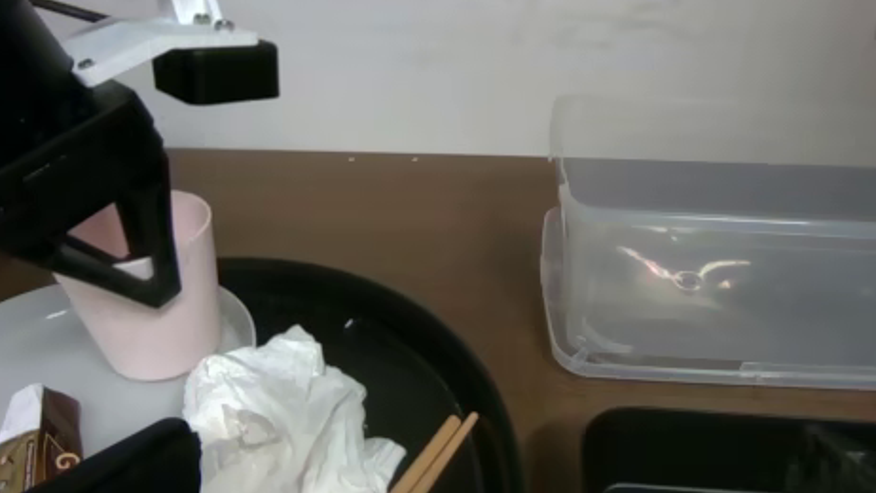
To bring the plate seen at (21, 344) to the pink cup seen at (156, 342), should the robot move it toward the left or the right side of the image? Right.
After the gripper moves 10cm in its pointing direction, are the fingertips short of the point level with the pink cup seen at (156, 342)? Write 1 for yes and 0 for no. 1
i'm wondering: would 17cm forward take the fingertips past the plate seen at (21, 344)? Write 1 for yes and 0 for no. 0
